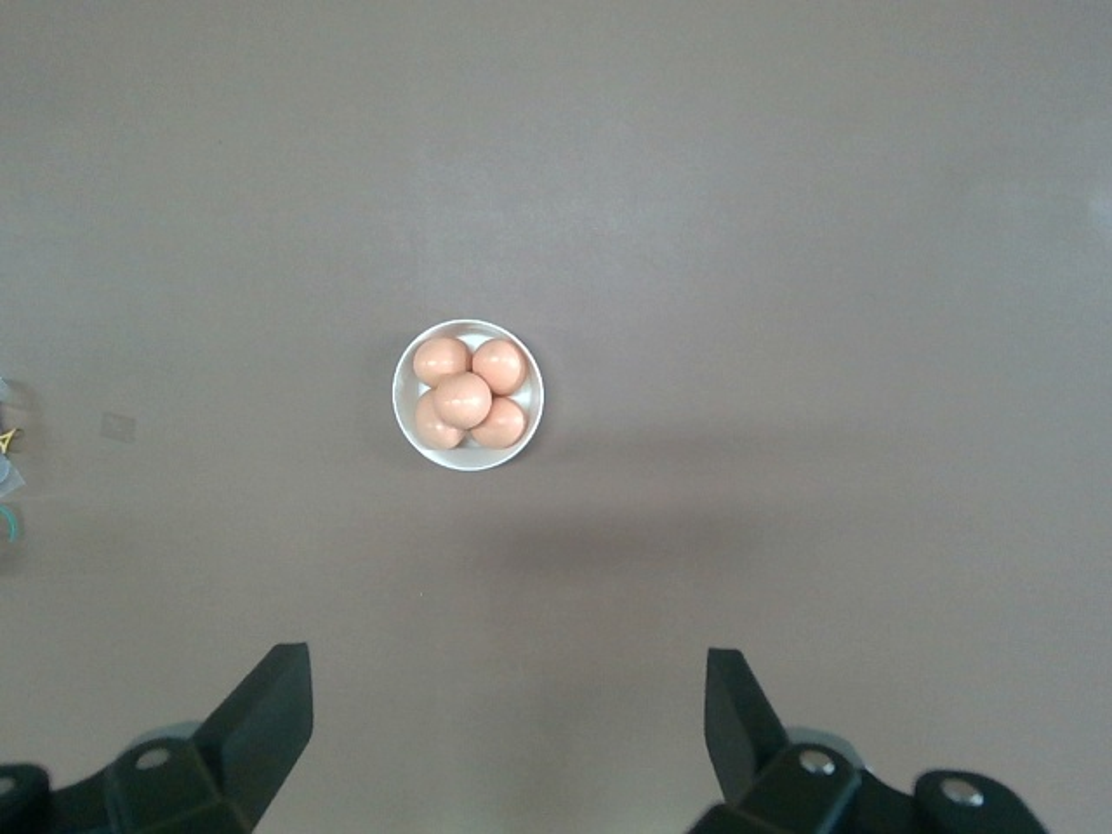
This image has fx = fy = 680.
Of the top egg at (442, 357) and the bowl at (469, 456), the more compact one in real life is the top egg.
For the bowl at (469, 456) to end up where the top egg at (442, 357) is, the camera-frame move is 0.02m left, 0.08m up and 0.02m back.
